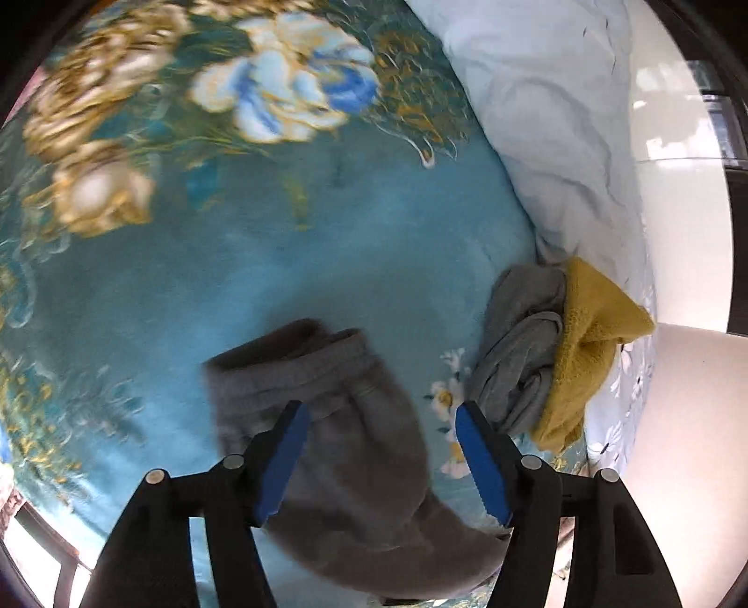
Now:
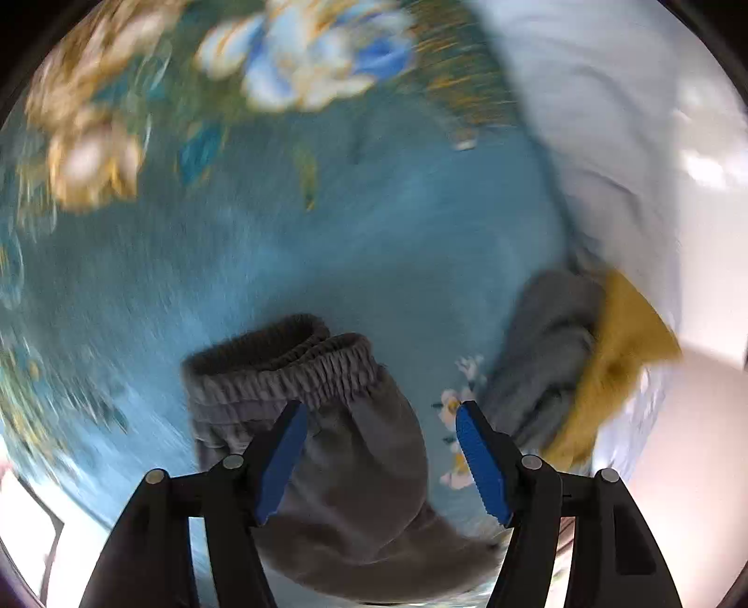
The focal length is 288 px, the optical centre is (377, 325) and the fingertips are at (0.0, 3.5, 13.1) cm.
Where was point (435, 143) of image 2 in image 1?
[405, 163]
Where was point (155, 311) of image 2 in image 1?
[170, 325]
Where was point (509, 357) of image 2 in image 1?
[488, 346]
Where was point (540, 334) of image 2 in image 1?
[514, 321]
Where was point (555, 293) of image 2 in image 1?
[523, 284]
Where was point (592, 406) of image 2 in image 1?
[571, 381]
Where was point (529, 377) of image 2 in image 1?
[508, 361]
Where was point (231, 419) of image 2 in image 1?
[251, 410]
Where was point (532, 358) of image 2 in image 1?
[509, 344]
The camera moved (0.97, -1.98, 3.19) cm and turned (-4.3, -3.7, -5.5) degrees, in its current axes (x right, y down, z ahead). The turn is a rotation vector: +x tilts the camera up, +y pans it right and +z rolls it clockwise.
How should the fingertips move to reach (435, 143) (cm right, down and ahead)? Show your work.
Match in image 1: (405, 163)
Lens distortion: too large to triangulate
Depth by eye ≈ 21.8 cm
Right of the camera ≈ 5.2 cm
Down from the camera ≈ -16.4 cm
Offset = (right, down, depth) − fingertips = (5.2, -16.4, 21.8) − (0.0, 3.5, 13.1) = (5.2, -19.9, 8.7) cm
If I closed now, would that point be between the fingertips? no
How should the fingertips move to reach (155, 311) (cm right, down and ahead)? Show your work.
Match in image 1: (170, 325)
Lens distortion: too large to triangulate
Depth by eye ≈ 16.9 cm
Right of the camera ≈ -16.7 cm
Down from the camera ≈ -1.1 cm
Offset = (right, down, depth) − fingertips = (-16.7, -1.1, 16.9) − (0.0, 3.5, 13.1) = (-16.7, -4.6, 3.8) cm
If I closed now, would that point be between the fingertips? no
